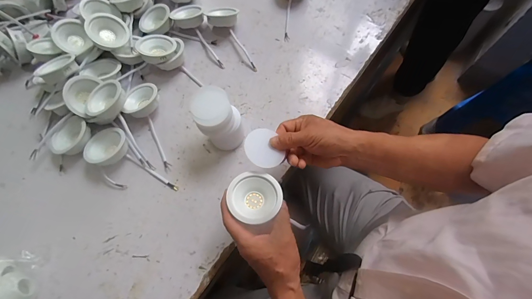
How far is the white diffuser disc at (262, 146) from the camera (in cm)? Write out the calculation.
Edges: (245, 152), (285, 152)
Real size ≈ 5.7 cm
Apparent size = 285 - 245 = 40 px
Focal length ≈ 280 px
Distance from the camera = focal length * real size / apparent size = 280 * 5.7 / 40 = 39.9 cm
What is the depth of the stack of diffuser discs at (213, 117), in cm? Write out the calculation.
Edges: (198, 89), (237, 147)
Real size ≈ 11.4 cm
Apparent size = sqrt((237 - 198)^2 + (147 - 89)^2) = 70 px
Distance from the camera = focal length * real size / apparent size = 280 * 11.4 / 70 = 45.6 cm
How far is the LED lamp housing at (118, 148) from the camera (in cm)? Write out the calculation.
Edges: (113, 127), (175, 191)
Real size ≈ 15.0 cm
Apparent size = sqrt((175 - 113)^2 + (191 - 127)^2) = 89 px
Distance from the camera = focal length * real size / apparent size = 280 * 15.0 / 89 = 47.2 cm
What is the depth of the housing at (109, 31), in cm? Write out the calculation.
Edges: (84, 30), (129, 30)
Real size ≈ 8.5 cm
Apparent size = 129 - 84 = 45 px
Distance from the camera = focal length * real size / apparent size = 280 * 8.5 / 45 = 52.9 cm
